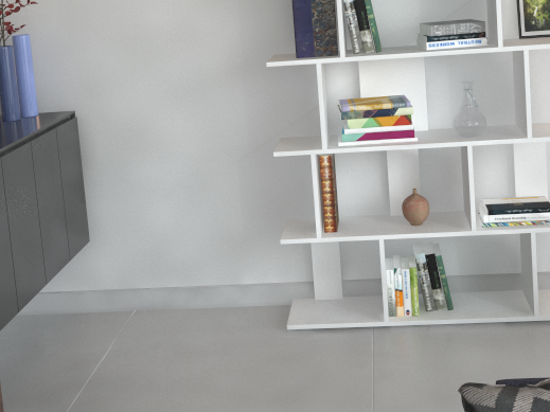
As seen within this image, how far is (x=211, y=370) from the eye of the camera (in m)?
3.60

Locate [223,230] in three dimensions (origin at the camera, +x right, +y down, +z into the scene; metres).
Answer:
(-0.23, 0.10, 4.14)

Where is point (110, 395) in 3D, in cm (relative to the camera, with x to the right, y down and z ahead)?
(-59, 67, 346)

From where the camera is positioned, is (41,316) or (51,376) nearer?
(51,376)

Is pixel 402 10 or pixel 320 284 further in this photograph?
pixel 320 284

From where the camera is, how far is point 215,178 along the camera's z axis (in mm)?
4080

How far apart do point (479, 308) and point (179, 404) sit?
4.29 feet

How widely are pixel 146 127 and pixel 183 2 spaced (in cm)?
57

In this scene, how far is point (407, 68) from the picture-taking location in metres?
3.84

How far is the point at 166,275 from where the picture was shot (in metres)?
4.22

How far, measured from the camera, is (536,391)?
1.76m

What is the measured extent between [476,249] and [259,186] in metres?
0.96

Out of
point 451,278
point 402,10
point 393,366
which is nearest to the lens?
point 393,366

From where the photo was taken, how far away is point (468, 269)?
407 centimetres

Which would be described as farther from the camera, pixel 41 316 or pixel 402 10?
pixel 41 316

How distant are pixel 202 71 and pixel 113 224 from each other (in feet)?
2.61

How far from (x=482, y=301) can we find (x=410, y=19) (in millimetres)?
1209

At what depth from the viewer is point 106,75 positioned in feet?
13.2

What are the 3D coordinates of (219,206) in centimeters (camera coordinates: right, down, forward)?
(-24, 0, 411)

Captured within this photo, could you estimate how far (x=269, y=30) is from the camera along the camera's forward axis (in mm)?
3887

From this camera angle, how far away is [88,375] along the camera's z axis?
3642mm

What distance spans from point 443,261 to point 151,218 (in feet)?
4.20

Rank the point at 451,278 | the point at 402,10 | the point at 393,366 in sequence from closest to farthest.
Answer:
the point at 393,366
the point at 402,10
the point at 451,278
